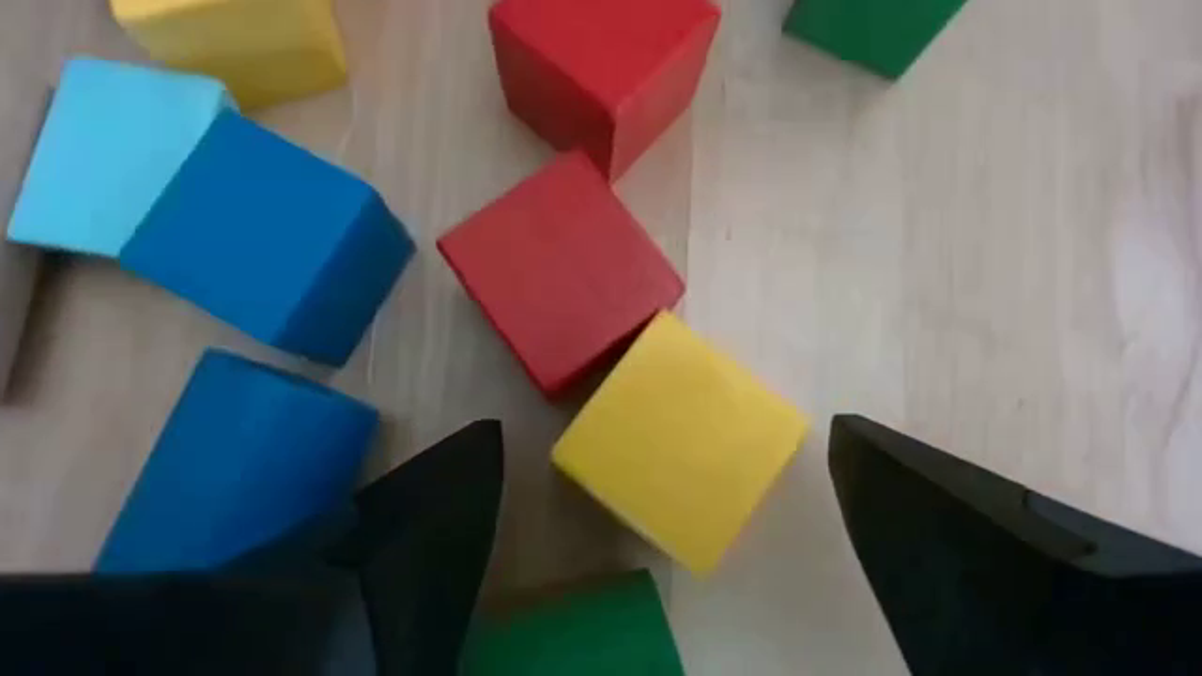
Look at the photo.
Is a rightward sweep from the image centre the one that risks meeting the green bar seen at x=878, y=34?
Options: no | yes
yes
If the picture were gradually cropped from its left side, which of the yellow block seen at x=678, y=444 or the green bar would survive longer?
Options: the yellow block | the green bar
the green bar
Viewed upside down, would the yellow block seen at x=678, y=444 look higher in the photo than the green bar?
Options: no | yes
yes
